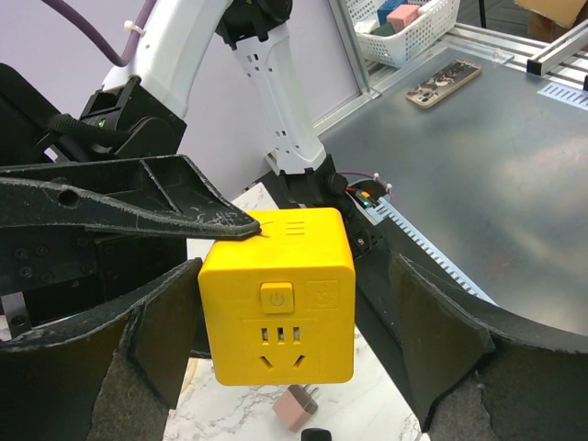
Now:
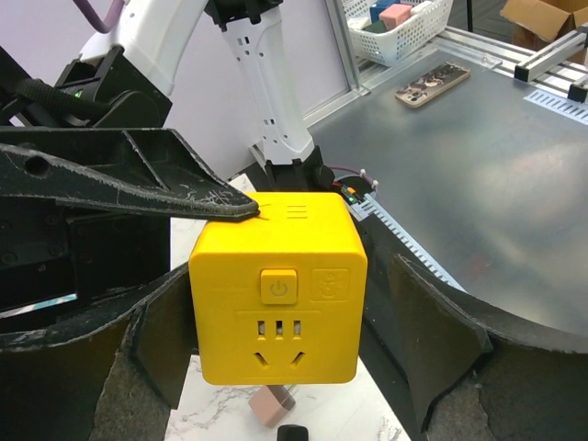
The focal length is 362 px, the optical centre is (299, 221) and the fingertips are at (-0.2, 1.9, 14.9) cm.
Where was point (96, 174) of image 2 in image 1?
[118, 202]
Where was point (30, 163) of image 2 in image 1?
[63, 197]
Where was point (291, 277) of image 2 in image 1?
[288, 289]
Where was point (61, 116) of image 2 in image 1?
[87, 145]
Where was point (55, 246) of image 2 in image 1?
[86, 265]
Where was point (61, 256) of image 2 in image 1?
[91, 274]
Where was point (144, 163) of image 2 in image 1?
[159, 190]
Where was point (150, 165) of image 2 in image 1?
[164, 191]
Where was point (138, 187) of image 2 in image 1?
[154, 213]
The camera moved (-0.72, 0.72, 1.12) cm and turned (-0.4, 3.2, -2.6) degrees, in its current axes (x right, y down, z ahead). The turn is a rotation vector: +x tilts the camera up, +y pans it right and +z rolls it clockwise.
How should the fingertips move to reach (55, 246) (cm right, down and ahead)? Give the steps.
Same point in image 1: (86, 265)
Lens distortion: small
Corrected for the turn = (86, 265) rotated by (0.4, -3.2, 2.6) degrees = (56, 253)
Parallax in y = 253 - 246 = 7 px, too small to triangulate
Depth ≈ 16.8 cm
Right of the camera ≈ -11.5 cm
Down from the camera ≈ 1.2 cm
Offset = (right, down, depth) - fingertips = (-11.5, 1.2, 16.8) - (-0.2, 1.9, 14.9) = (-11.3, -0.7, 1.9) cm
If I closed now, would that point be between the fingertips? no
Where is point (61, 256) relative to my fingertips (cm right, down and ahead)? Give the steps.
Same point in image 1: (91, 274)
Lens distortion: small
Corrected for the turn = (91, 274) rotated by (0.4, -3.2, 2.6) degrees = (61, 263)
Parallax in y = 263 - 256 = 7 px, too small to triangulate
Depth ≈ 17.3 cm
Right of the camera ≈ -11.6 cm
Down from the camera ≈ 1.7 cm
Offset = (right, down, depth) - fingertips = (-11.6, 1.7, 17.3) - (-0.2, 1.9, 14.9) = (-11.4, -0.2, 2.4) cm
If I closed now, would that point be between the fingertips? no
